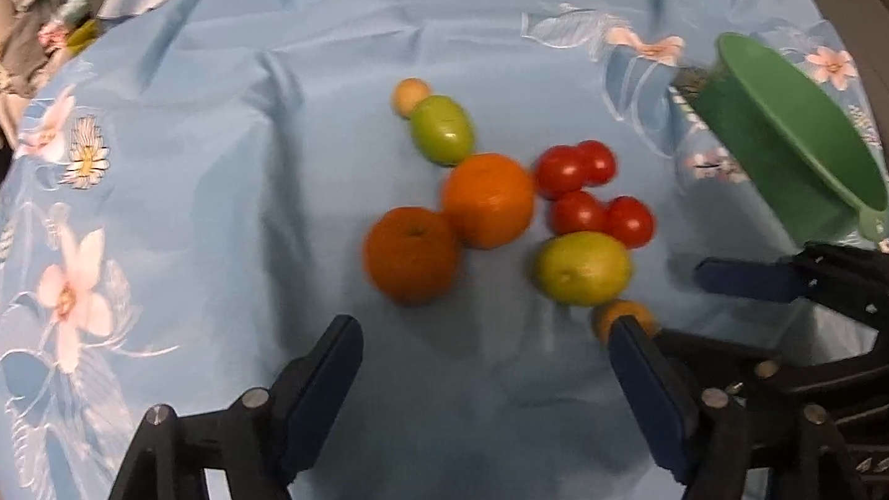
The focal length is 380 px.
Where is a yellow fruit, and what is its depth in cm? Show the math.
Position in the image: (581, 267)
Opposite edges: (580, 305), (586, 231)
Apparent size = √((586 − 580)² + (305 − 231)²) = 74 px
True size ≈ 3.4 cm
Distance = focal length × true size ÷ apparent size = 380 × 3.4 ÷ 74 = 17.5 cm
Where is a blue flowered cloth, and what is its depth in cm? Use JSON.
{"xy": [199, 180], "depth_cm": 16.5}
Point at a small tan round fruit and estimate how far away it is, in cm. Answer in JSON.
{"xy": [413, 90], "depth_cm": 22.0}
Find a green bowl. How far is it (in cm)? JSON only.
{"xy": [791, 138], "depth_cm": 17.2}
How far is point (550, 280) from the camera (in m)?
0.167
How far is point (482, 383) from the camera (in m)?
0.151
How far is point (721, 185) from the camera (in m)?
0.219
